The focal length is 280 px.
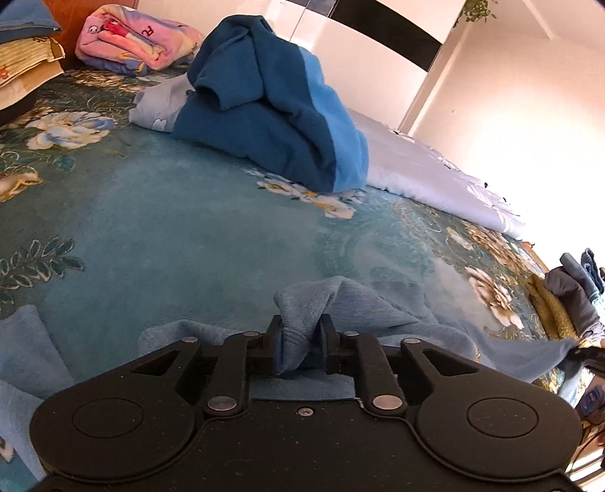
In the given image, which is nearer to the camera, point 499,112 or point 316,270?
point 316,270

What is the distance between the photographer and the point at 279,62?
0.390 m

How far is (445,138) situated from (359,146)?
308.1 centimetres

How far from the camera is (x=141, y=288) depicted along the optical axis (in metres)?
0.200

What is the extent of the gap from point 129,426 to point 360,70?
6.819 feet

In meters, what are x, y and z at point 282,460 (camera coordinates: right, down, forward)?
(-0.005, 0.041, 0.044)

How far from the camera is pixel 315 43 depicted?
1448mm

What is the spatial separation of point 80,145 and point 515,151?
296.4 cm

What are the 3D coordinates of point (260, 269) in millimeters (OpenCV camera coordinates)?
(-47, 17, 278)

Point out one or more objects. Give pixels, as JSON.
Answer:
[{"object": "light blue garment", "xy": [397, 314]}]

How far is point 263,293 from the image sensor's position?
0.255 m

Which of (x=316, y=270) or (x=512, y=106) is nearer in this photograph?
(x=316, y=270)

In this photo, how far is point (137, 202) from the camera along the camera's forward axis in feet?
0.903

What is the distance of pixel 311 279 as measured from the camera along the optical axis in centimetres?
29.8

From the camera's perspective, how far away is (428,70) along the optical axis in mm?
1667

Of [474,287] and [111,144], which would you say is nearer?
[111,144]

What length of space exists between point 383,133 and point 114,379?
1.205 meters

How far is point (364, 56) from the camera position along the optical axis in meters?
1.556
